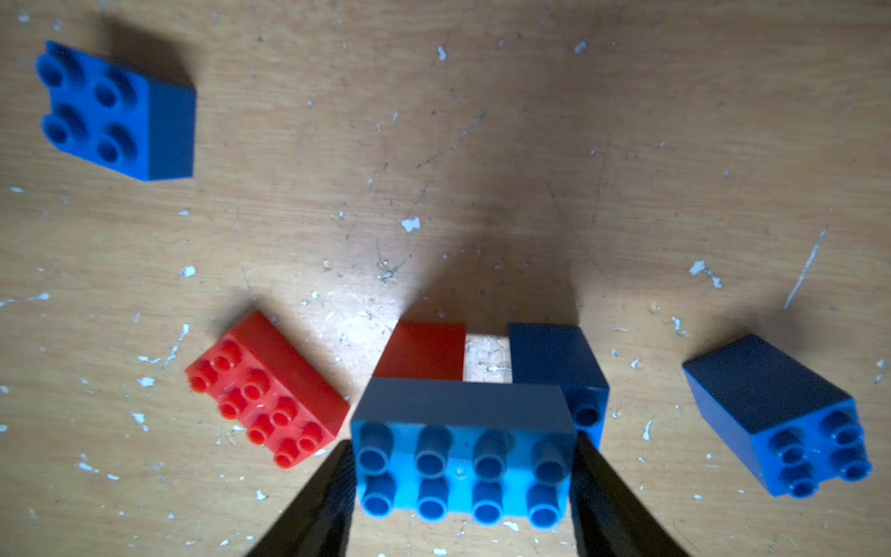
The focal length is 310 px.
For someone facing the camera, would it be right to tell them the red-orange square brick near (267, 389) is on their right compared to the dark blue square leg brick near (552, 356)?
Yes.
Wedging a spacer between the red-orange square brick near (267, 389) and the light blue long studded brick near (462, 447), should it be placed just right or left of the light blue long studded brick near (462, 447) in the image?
Left.
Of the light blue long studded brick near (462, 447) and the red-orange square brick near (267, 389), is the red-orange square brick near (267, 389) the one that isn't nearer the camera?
Yes.
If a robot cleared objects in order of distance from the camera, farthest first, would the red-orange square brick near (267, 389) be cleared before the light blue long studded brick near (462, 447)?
Yes.
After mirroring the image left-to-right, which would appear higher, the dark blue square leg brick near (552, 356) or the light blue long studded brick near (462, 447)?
The dark blue square leg brick.
